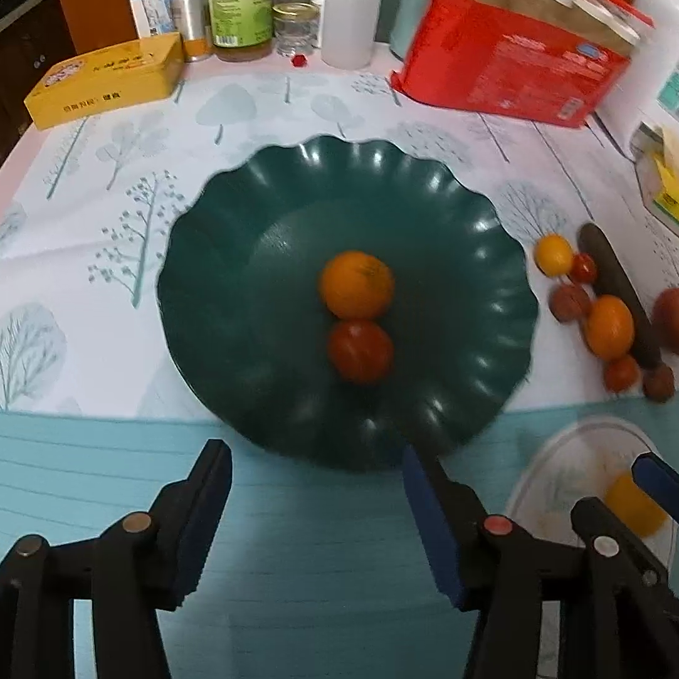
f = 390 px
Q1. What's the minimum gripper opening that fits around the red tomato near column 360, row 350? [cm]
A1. 3.6 centimetres.

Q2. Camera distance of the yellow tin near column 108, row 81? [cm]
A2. 29.5 centimetres.

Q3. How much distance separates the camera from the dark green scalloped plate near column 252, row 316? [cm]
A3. 23.5 centimetres.

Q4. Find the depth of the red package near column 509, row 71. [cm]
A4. 28.2 centimetres.

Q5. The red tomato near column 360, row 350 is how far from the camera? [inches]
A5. 8.0 inches.

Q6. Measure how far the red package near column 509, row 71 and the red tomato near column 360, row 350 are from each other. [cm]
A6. 35.0 centimetres.

